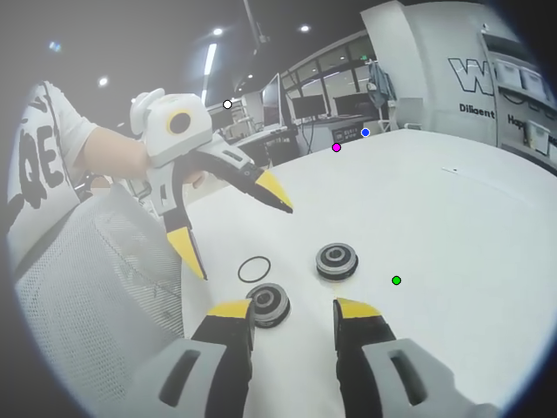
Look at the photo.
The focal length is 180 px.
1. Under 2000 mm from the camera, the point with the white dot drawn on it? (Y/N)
N
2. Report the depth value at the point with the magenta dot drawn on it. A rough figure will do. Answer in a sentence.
I'd estimate 661 mm.
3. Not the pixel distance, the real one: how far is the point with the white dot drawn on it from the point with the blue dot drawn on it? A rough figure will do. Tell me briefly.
Around 3934 mm.
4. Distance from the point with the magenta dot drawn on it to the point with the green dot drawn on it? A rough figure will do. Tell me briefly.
Estimated: 612 mm.
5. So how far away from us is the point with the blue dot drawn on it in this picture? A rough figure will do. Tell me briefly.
Roughly 2009 mm.
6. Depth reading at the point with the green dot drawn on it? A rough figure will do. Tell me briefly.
Depth: 147 mm.
